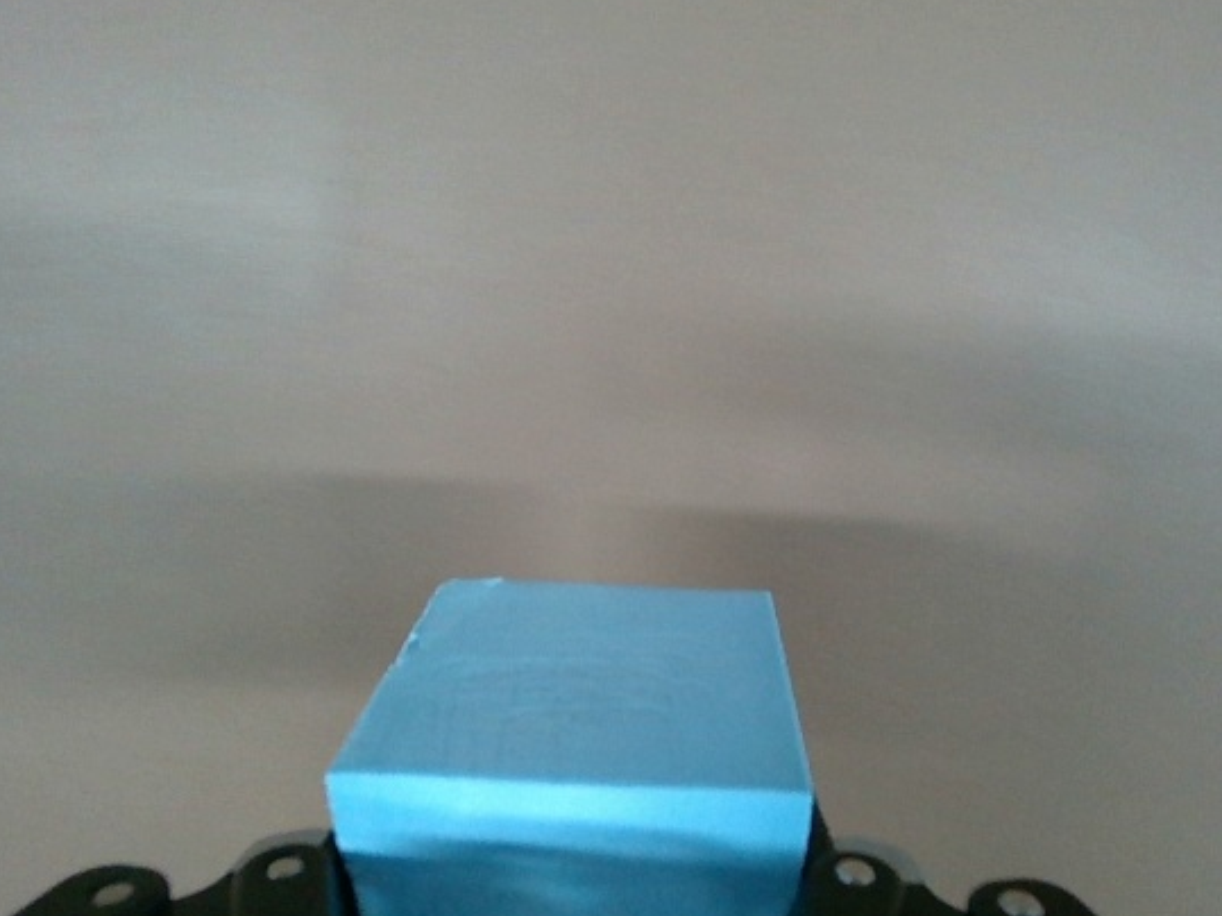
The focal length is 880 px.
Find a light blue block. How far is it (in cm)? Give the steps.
Position in the image: (570, 794)
Edge pixels: (332, 801), (810, 801)
Span in the image = 810 − 332 = 478 px
Actual span ≈ 5.9 cm
Distance from the camera = focal length × actual span ÷ span in the image = 880 × 5.9 ÷ 478 = 10.9 cm
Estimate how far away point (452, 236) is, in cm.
25.3
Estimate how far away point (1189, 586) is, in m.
0.278
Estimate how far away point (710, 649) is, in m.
0.137
